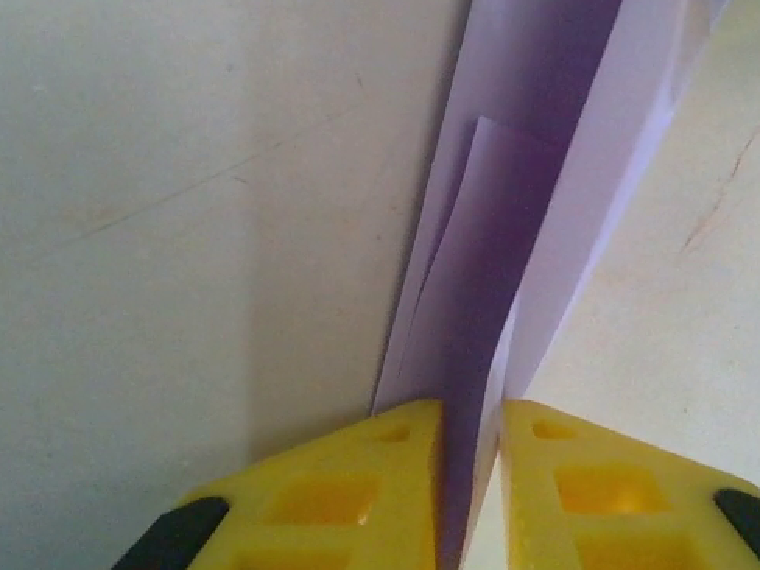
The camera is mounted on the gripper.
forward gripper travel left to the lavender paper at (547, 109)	0.028 m.
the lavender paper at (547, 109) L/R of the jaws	Right.
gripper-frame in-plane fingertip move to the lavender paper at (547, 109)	0.012 m right, 0.042 m up.
